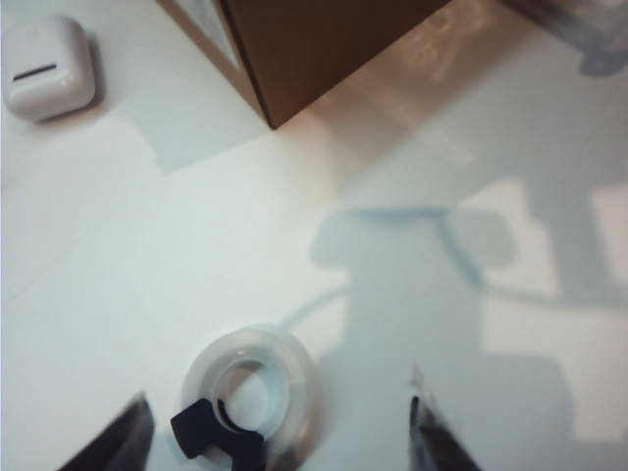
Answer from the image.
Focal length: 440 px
- How far is the spot at pixel 515,170 from me, looking through this camera?
A: 202 mm
B: 99 mm
- A
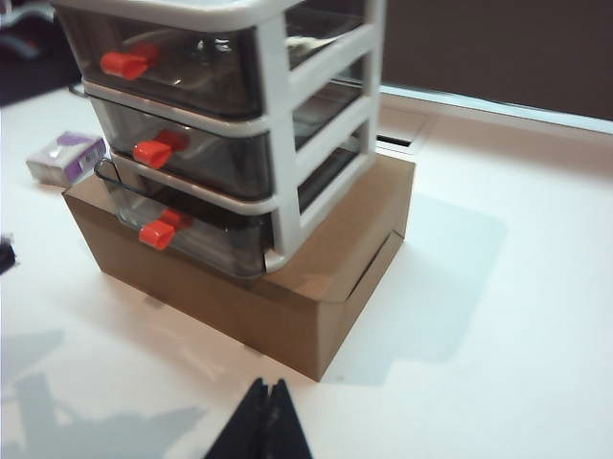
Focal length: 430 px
- How far is the purple label seen at 61,157 from me, looking through this camera?
A: 251 mm
B: 503 mm
C: 1011 mm
- B
